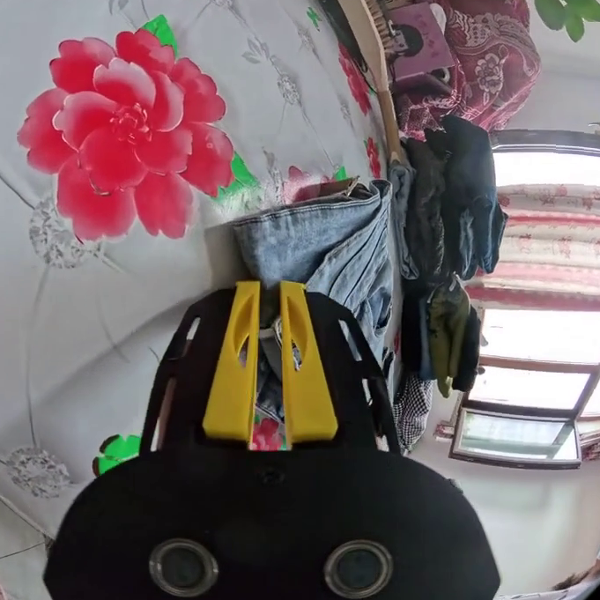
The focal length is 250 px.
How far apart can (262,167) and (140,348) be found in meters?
0.174

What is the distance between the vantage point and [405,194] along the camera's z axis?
0.536 metres

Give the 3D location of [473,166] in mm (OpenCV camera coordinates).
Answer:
(412, -298, 444)

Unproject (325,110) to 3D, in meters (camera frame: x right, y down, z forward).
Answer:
(0.040, -0.255, 0.275)

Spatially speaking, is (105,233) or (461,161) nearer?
(105,233)

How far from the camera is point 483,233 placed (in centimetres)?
54.9

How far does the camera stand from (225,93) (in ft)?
0.491

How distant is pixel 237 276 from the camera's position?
7.22 inches

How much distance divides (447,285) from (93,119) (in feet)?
2.773

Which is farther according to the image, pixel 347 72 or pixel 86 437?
pixel 347 72

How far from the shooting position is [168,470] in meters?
0.045

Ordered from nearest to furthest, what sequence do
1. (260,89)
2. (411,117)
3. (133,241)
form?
(133,241)
(260,89)
(411,117)

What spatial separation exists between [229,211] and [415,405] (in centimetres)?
93.7

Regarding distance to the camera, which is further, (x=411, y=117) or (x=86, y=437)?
(x=411, y=117)

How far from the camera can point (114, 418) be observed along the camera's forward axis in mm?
107

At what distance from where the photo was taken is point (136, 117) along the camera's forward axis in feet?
0.325

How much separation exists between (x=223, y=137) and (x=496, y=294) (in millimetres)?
2323

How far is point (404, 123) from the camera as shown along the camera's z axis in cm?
68.5

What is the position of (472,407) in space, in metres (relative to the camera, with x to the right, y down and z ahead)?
(2.069, 1.294, 2.409)

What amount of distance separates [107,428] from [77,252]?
0.324 ft

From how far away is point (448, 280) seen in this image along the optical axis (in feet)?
2.333

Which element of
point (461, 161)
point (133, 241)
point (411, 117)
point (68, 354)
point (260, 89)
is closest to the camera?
point (68, 354)

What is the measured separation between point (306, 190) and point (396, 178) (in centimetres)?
39.0
